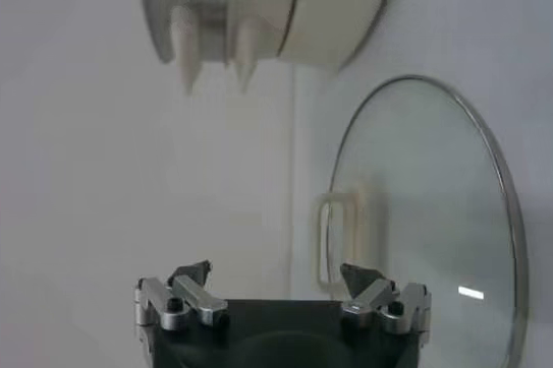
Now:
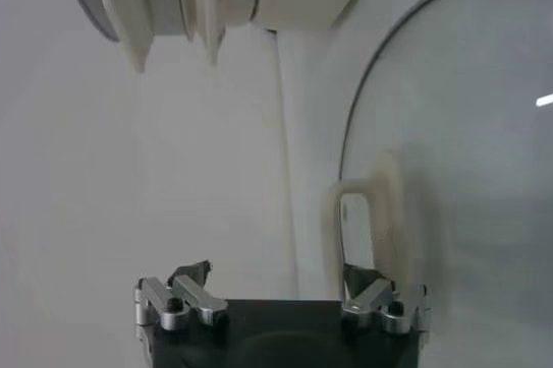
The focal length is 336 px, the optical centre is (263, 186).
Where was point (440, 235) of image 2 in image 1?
[391, 238]
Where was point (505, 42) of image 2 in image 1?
[434, 121]
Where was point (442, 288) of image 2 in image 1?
[389, 275]
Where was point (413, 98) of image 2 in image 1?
[384, 140]
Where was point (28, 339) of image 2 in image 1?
[59, 294]
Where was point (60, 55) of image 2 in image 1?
[105, 55]
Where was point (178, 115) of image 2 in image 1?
[201, 116]
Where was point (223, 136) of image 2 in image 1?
[238, 138]
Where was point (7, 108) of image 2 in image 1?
[57, 97]
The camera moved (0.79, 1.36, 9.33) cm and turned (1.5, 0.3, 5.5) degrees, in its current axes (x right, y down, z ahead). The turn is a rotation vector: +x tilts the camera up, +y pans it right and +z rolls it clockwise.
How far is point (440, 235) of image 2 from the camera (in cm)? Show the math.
In image 1: (391, 238)
Lens distortion: small
With the camera's turn undone = (391, 238) rotated by (-1.5, -0.3, -5.5) degrees = (394, 234)
Parallax in x = 394 - 440 = -46 px
Pixels from centre = 394 - 263 = 131 px
Depth = (focal length * move right - pixels from centre * move ahead) / parallax = (336 * 0.79 - 131 * 9.33) / (-46) = (265.44 - 1222.23) / (-46) = -956.79 / (-46) = 20.8 cm
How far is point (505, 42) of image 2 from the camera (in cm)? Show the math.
In image 1: (434, 121)
Lens distortion: small
With the camera's turn undone = (434, 121) rotated by (-1.5, -0.3, -5.5) degrees = (424, 114)
Parallax in x = 424 - 505 = -81 px
Pixels from centre = 424 - 263 = 161 px
Depth = (focal length * move right - pixels from centre * move ahead) / parallax = (336 * 0.79 - 161 * 9.33) / (-81) = (265.44 - 1502.13) / (-81) = -1236.69 / (-81) = 15.3 cm
